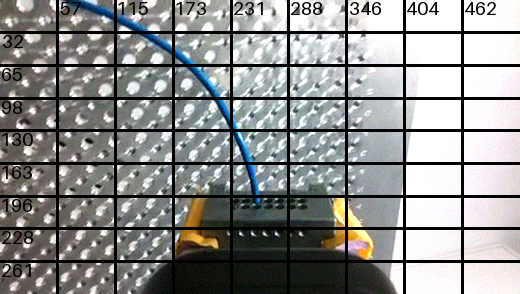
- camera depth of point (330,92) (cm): 32.7
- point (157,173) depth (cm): 31.4
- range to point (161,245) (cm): 34.0
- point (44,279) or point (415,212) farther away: point (415,212)
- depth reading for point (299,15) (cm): 29.4
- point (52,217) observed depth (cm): 30.6
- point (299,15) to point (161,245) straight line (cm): 23.4
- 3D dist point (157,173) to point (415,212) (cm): 120.2
